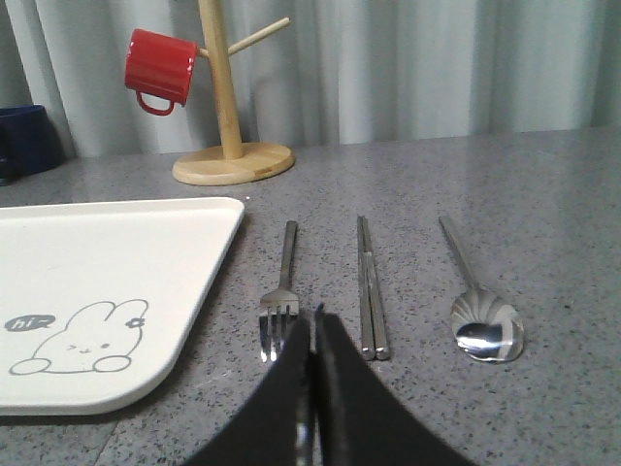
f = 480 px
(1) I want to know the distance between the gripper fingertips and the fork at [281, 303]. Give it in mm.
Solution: approx. 168 mm
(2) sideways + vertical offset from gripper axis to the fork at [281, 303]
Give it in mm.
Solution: 19 mm left, 74 mm down
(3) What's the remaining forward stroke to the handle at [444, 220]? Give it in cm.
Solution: approx. 27.8 cm
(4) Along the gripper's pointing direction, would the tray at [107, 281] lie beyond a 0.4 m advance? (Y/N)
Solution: N
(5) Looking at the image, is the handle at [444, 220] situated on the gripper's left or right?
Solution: right
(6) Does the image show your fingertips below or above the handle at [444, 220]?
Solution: below
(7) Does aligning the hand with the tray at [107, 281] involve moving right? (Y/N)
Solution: N
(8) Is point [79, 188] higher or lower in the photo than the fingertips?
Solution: higher
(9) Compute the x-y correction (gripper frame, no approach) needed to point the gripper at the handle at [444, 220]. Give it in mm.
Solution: 110 mm right, 69 mm down
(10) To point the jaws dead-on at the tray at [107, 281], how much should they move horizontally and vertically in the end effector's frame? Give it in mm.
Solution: 150 mm left, 92 mm down
